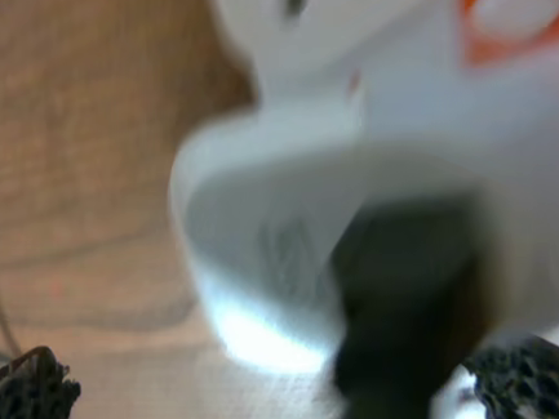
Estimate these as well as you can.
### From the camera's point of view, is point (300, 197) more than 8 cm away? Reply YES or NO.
NO

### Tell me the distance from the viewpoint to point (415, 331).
6.4 cm

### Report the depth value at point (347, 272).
6.3 cm

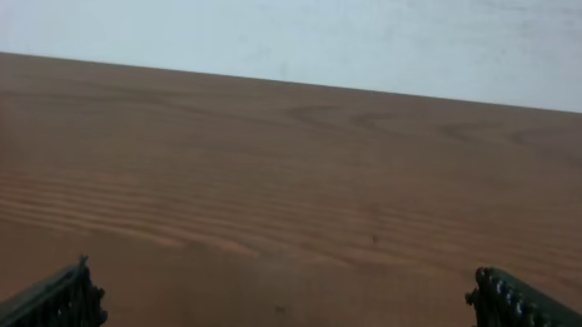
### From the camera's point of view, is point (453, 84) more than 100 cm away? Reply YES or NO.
NO

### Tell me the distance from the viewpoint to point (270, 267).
31.6 cm

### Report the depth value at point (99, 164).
40.5 cm

